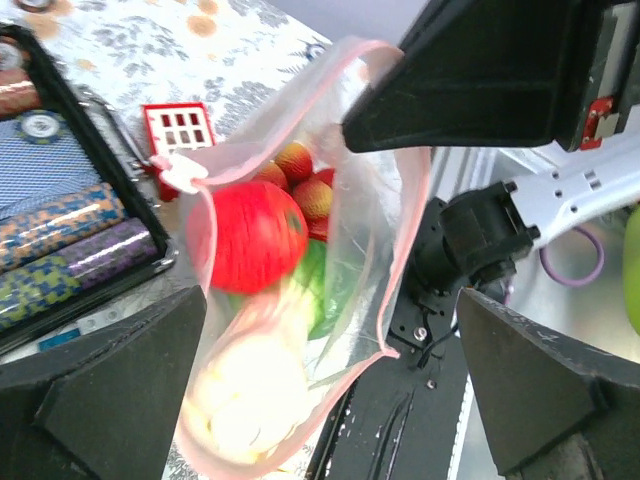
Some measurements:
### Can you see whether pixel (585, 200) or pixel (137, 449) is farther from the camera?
pixel (585, 200)

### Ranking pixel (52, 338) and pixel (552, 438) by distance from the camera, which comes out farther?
pixel (52, 338)

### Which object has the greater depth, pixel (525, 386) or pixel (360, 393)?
pixel (360, 393)

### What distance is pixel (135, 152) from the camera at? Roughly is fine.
452mm

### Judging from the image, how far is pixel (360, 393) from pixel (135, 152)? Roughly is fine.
337mm

